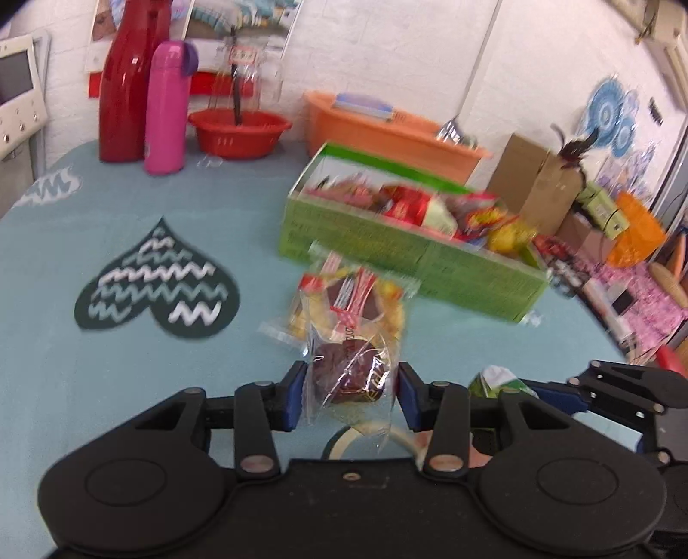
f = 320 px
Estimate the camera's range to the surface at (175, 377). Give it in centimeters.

18.2 centimeters

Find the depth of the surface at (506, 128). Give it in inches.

28.9 inches

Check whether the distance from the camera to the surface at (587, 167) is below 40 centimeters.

No

